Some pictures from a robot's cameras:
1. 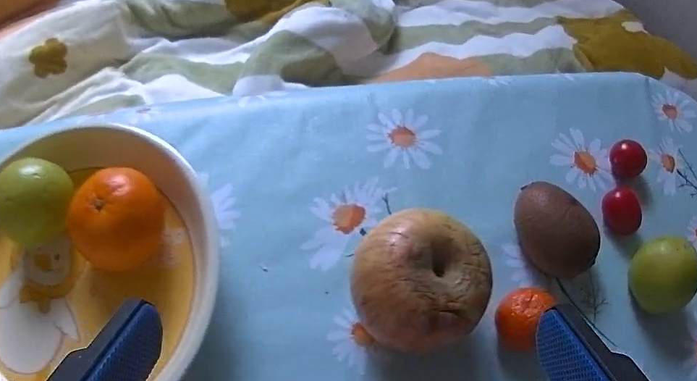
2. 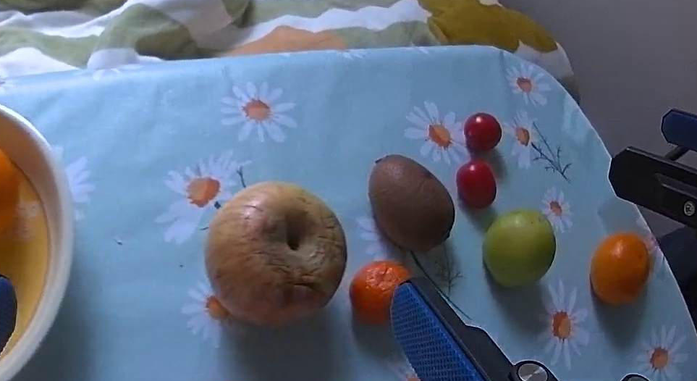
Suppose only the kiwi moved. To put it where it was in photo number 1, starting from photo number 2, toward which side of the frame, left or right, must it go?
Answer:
Right
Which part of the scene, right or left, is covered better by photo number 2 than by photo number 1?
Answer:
Right
